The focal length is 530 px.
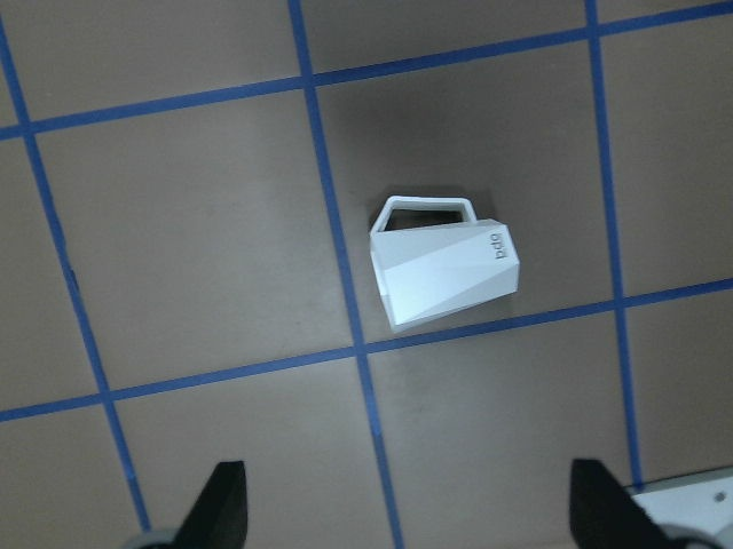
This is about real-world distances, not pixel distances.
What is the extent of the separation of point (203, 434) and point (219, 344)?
0.09 metres

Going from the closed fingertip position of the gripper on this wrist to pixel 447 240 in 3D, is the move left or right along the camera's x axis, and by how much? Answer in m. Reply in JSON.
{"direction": "right", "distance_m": 0.047}

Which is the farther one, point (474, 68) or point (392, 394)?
point (392, 394)

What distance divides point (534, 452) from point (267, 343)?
0.912ft

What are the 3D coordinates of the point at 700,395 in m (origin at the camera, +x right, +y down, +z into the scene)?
(0.318, 0.118, 0.510)

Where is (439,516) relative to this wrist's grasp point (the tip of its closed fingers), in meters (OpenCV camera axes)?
(0.055, 0.183, 0.365)

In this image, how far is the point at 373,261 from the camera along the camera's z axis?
1.521 ft

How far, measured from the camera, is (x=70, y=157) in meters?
0.44

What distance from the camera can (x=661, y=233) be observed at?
1.566 feet

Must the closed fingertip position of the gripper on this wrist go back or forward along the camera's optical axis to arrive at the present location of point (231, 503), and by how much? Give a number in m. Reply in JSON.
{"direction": "back", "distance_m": 0.030}

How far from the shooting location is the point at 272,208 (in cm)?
45.8

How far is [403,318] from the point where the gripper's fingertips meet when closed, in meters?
0.24

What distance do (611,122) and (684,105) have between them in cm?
6.6

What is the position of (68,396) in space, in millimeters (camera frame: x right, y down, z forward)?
(-277, 112, 483)

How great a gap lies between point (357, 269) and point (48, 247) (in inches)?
10.54

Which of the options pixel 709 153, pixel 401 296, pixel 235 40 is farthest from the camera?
pixel 709 153

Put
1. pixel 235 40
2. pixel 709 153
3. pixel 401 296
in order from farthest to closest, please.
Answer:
pixel 709 153 > pixel 235 40 > pixel 401 296

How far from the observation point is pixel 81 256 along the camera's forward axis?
1.505 feet

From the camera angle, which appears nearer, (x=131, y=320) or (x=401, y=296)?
(x=401, y=296)

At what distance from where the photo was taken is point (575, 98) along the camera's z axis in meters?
0.45

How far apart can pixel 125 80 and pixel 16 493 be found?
39.8 cm

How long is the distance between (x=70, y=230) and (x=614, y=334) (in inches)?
19.52

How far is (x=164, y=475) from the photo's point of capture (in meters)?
0.50

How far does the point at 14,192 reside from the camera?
446 millimetres

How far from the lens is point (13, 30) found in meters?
0.42

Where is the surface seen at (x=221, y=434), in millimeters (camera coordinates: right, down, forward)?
(-141, 151, 497)

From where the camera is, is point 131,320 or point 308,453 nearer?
point 131,320
